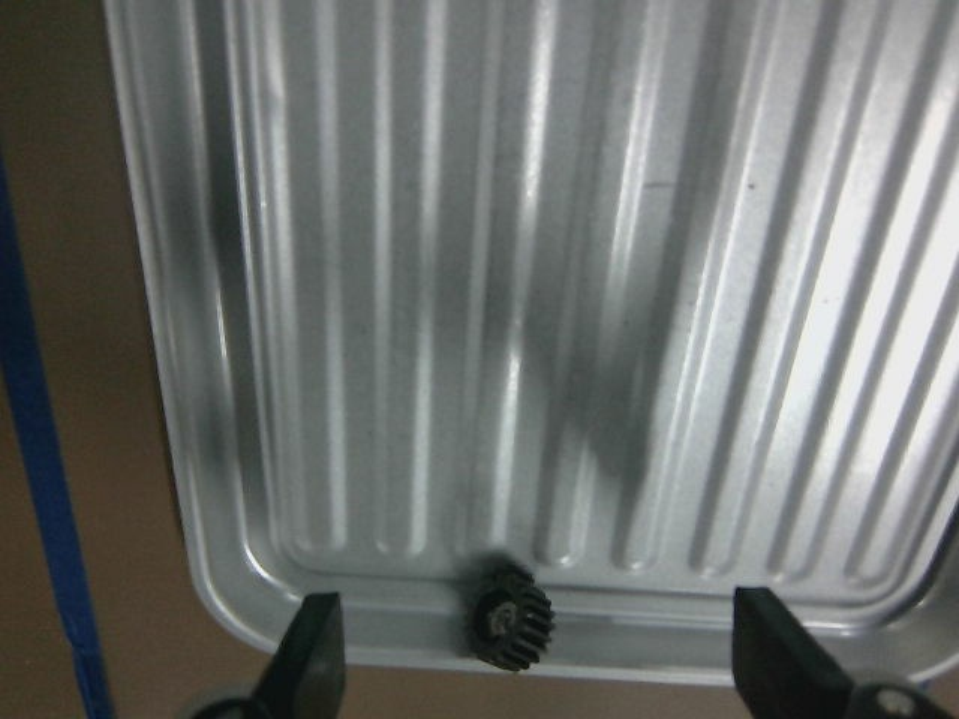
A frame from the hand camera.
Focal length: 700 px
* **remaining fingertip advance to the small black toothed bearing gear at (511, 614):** 1.4 cm.
